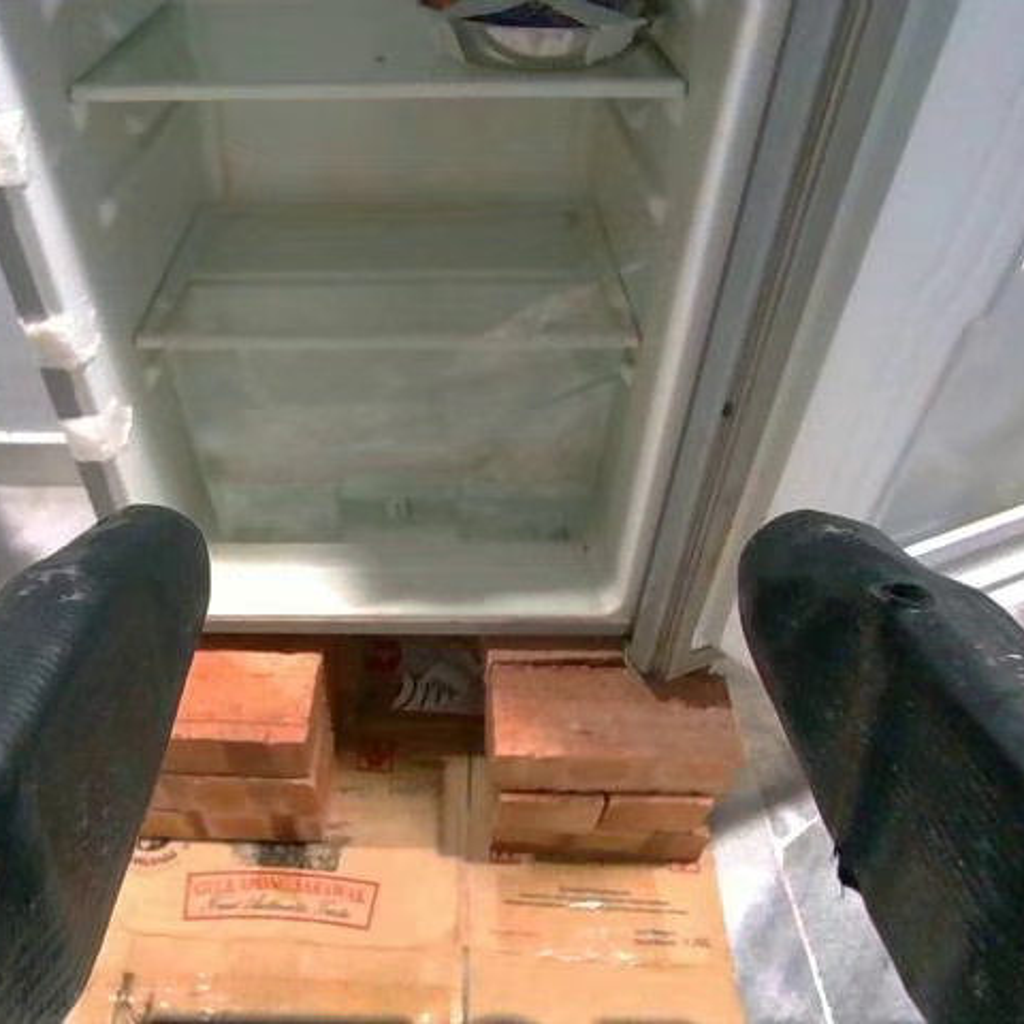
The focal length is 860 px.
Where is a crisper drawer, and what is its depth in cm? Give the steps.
Location: (474, 442)
Opposite edges: (193, 444), (606, 444)
Span in the image = 606 - 193 = 413 px
Real span: about 34.9 cm
Depth = focal length * real span / span in the image = 860 * 34.9 / 413 = 72.7 cm
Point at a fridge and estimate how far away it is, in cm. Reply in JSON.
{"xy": [474, 346], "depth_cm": 65.4}
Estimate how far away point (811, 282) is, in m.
0.462
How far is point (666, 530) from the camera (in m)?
0.620
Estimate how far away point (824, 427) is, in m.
0.518
